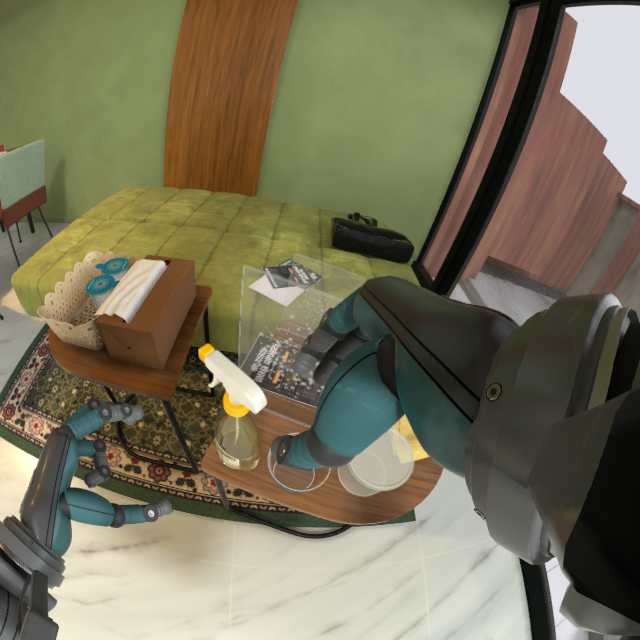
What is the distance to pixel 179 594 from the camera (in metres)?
0.455

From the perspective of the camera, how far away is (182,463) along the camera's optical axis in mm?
762

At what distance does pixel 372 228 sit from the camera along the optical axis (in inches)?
53.01

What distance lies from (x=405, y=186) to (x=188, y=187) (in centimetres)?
140.5

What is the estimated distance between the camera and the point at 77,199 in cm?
151.1

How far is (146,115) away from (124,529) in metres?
2.081

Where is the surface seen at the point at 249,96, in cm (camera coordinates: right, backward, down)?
(-39.8, -123.2, -126.2)

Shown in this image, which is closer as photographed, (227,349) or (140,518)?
(140,518)

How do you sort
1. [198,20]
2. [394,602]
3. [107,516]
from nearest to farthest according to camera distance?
[107,516] < [394,602] < [198,20]

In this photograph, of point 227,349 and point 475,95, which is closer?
point 227,349

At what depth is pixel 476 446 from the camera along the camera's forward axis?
4.7cm

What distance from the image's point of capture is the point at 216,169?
1522 millimetres

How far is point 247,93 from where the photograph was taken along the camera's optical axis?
121.8cm

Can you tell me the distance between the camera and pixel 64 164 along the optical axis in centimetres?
129.9

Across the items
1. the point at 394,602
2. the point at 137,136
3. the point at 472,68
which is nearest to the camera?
the point at 394,602

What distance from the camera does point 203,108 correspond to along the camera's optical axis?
124.9cm

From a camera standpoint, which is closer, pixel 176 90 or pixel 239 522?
pixel 239 522

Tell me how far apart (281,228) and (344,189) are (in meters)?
0.634

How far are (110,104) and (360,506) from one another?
2340 mm

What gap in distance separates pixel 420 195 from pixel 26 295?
2191 millimetres

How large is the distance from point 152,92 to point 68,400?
173.4 cm

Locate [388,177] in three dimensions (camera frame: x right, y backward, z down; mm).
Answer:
(430, -1606, -896)

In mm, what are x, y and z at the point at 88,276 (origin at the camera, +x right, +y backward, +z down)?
(-562, -528, -106)
